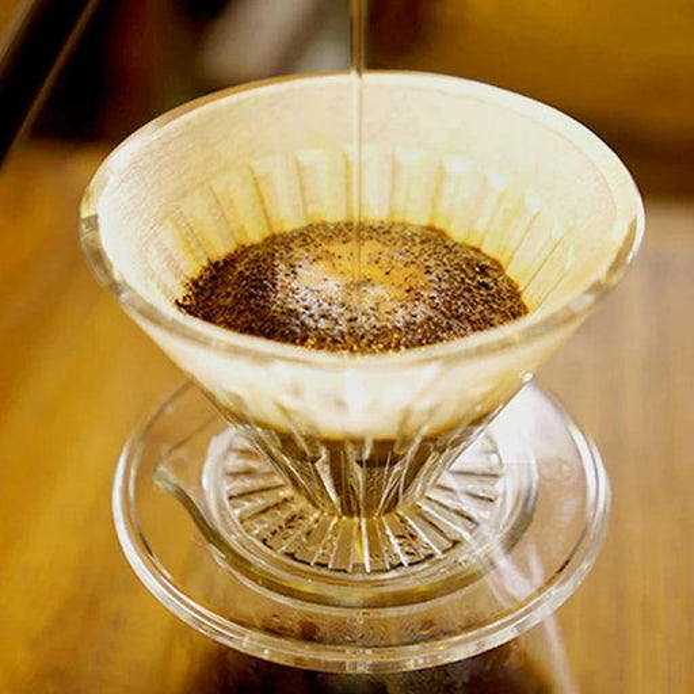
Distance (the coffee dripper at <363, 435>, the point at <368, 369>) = 2.9 cm
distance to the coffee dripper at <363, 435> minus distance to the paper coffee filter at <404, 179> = -5.2 cm
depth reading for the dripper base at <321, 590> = 35.9 cm
